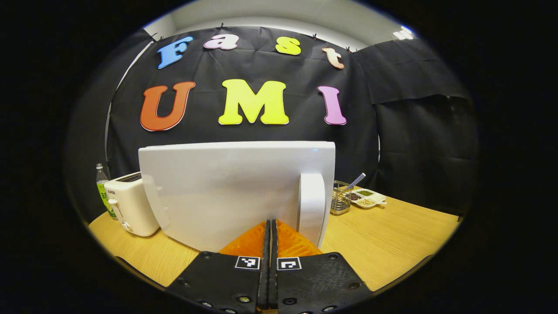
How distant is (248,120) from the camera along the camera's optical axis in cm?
59.0

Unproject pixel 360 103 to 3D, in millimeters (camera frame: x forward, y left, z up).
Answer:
(760, -573, 435)

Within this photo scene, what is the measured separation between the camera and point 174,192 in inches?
5.68

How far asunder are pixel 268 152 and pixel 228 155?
0.135 feet

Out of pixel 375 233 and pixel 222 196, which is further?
pixel 375 233

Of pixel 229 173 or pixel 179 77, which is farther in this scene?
pixel 179 77

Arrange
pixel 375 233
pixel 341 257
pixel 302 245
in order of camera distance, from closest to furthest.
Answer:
pixel 341 257, pixel 302 245, pixel 375 233

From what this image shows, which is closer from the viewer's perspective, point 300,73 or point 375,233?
point 375,233

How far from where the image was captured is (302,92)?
25.82 inches

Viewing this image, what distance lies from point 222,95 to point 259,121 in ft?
0.751

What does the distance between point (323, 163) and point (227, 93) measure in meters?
0.619

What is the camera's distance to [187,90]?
495 mm

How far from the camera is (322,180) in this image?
13.3 centimetres

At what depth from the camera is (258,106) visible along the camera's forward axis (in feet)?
1.970

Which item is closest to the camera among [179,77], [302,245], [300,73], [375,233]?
[302,245]

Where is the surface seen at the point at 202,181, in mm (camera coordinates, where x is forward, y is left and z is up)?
(141, 85, -29)

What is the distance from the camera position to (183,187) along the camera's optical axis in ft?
0.468

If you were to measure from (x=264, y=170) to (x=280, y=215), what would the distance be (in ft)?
0.203

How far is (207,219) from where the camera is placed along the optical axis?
149mm

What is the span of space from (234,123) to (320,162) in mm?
527

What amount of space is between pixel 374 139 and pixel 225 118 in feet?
3.067

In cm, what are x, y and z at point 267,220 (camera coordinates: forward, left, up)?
(14.4, 1.1, -7.7)

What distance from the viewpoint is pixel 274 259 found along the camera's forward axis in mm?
69
